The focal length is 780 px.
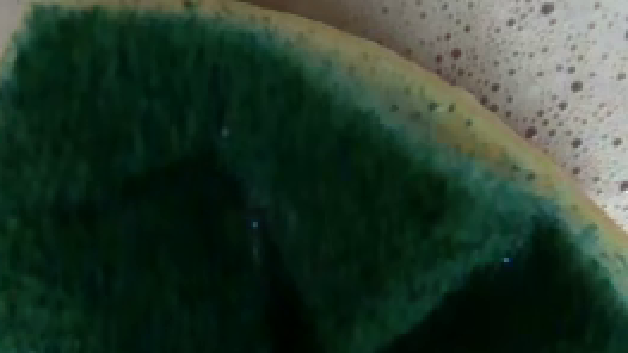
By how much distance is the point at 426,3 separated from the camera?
8.7cm

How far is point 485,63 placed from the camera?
89mm

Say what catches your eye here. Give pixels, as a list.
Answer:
- green sponge (294, 349)

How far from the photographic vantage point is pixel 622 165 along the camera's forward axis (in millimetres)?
94

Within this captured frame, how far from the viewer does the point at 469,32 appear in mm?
89
